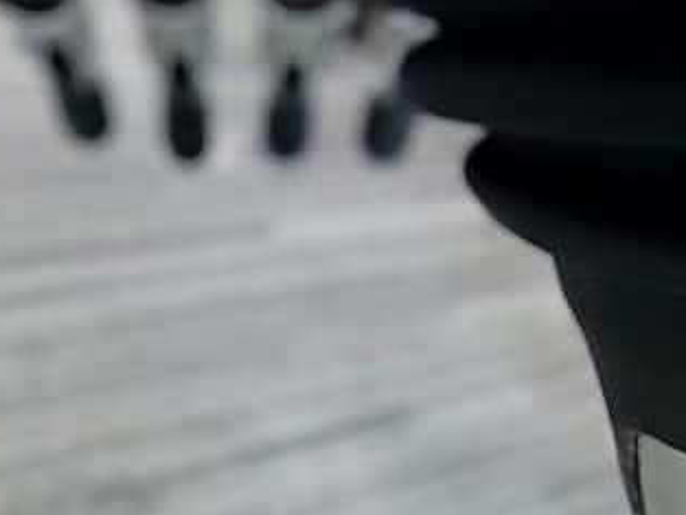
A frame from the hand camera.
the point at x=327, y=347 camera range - 47.4 centimetres
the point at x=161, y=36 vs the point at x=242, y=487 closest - The point at x=161, y=36
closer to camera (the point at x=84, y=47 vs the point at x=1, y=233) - The point at x=84, y=47
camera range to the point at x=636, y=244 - 8.0 centimetres
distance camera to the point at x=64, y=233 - 44.1 centimetres
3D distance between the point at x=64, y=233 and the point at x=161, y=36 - 34.1 centimetres
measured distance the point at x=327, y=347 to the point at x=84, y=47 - 35.8 centimetres
